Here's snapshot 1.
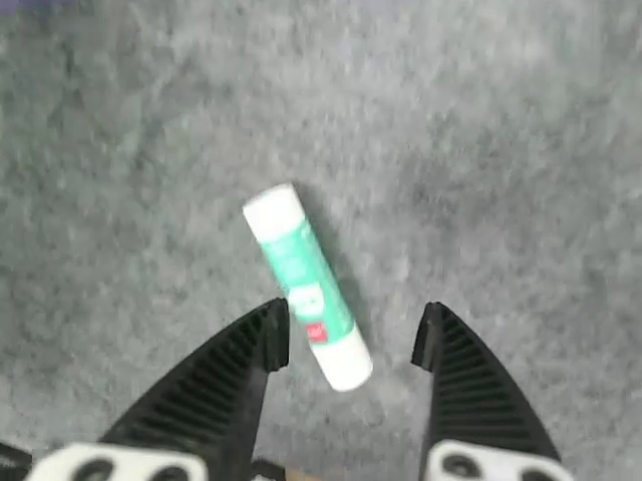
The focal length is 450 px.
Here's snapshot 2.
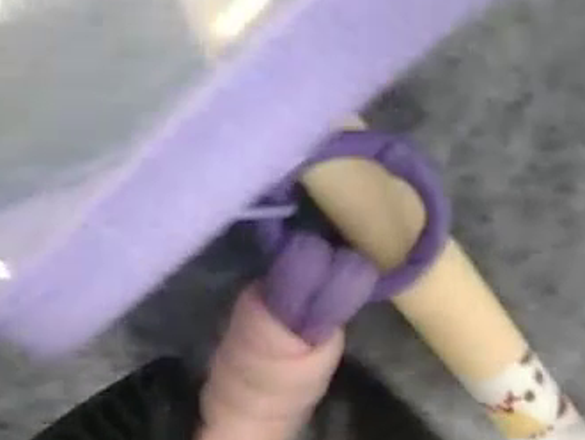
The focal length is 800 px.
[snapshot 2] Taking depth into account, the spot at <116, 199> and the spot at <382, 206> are 1.2 inches apart.
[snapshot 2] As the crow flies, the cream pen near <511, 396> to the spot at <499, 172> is 1.2 inches.
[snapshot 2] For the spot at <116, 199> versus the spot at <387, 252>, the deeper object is the spot at <387, 252>.
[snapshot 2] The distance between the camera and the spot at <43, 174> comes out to 3.9 inches.
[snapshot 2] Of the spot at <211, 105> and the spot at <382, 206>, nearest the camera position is the spot at <211, 105>.
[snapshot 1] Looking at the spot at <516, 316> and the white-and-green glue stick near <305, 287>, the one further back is the spot at <516, 316>.
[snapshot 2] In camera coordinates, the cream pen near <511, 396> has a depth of 4.2 inches.
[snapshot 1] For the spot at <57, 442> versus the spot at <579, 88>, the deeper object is the spot at <57, 442>.
